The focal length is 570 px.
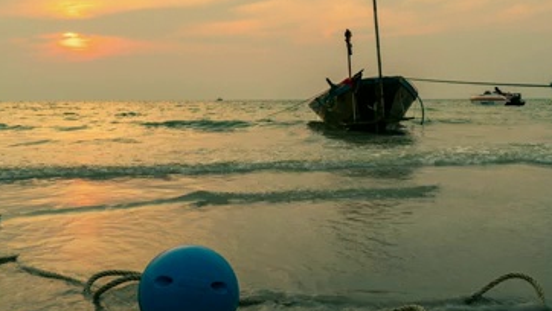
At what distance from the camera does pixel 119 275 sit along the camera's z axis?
4.84 m

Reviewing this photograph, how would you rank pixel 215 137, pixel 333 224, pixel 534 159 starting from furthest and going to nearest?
pixel 215 137, pixel 534 159, pixel 333 224

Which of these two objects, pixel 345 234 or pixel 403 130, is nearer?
pixel 345 234

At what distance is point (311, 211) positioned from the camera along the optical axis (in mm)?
8433

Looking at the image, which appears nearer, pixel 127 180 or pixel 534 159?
pixel 127 180

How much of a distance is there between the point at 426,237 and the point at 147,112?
181ft

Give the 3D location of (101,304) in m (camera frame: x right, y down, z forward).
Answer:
(-1.38, 1.18, 4.48)

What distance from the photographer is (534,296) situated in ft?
14.8

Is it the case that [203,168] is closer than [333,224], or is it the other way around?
[333,224]

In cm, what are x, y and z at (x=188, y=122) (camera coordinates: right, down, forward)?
(-526, -194, 3458)

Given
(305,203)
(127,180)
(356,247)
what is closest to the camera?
(356,247)

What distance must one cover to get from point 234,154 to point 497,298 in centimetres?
1247

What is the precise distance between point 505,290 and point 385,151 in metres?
12.4

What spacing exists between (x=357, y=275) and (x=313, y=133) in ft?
66.3

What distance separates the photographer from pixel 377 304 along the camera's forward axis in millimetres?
4464

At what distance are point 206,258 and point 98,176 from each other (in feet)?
31.6

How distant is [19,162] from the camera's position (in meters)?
14.6

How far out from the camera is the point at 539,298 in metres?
4.46

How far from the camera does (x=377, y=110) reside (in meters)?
23.7

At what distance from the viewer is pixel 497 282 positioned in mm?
4383

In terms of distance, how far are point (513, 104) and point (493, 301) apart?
214 feet

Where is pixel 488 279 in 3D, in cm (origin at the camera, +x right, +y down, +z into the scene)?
(193, 113, 499)

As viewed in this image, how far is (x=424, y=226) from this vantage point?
717cm
